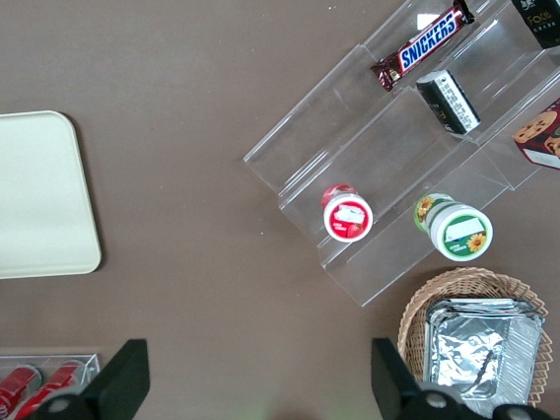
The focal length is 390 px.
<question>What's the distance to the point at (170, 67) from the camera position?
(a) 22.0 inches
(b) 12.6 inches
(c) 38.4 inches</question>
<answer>a</answer>
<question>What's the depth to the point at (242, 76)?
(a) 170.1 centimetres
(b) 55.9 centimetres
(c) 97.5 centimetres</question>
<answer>b</answer>
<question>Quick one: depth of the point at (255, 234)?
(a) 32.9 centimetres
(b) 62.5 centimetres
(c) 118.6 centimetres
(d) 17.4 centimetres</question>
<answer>b</answer>
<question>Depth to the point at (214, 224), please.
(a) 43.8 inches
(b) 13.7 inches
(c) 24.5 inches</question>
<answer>c</answer>
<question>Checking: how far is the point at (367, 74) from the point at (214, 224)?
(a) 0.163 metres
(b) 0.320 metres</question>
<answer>b</answer>
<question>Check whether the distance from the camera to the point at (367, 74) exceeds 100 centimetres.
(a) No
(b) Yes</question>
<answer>a</answer>
